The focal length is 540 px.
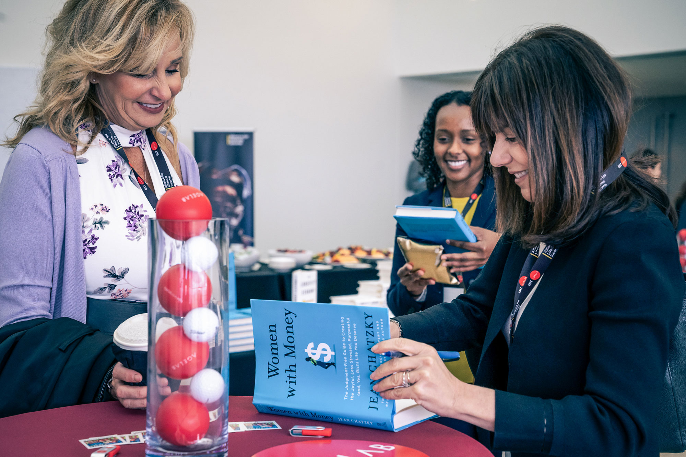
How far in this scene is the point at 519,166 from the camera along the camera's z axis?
3.66 ft

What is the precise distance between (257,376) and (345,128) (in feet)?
22.1

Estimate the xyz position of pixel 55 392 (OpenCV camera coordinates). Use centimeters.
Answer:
(-61, 35, 113)

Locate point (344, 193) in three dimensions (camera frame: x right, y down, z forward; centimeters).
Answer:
(2, -49, 765)

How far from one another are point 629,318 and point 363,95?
7.15 m

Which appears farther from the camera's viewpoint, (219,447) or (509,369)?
(509,369)

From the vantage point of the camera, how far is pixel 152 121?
1.53 m

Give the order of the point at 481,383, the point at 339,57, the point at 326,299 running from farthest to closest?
1. the point at 339,57
2. the point at 326,299
3. the point at 481,383

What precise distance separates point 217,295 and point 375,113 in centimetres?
731

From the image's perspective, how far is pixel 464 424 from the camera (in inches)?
72.7

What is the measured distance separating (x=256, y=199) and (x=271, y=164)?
1.67ft

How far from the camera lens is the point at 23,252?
1.25m

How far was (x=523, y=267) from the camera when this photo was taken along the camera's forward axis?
1.17m

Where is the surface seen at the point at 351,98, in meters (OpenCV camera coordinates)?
(0.12, -1.86, 7.63)

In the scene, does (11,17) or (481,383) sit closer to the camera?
(481,383)

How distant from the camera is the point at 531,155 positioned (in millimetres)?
1033

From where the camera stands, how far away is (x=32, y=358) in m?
1.12

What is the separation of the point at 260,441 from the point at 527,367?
1.76ft

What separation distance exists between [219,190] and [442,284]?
4495 mm

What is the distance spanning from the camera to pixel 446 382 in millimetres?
979

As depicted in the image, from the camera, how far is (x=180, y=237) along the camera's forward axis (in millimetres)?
809

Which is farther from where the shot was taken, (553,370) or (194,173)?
(194,173)

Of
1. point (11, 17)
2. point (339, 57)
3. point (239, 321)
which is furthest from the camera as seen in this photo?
point (339, 57)
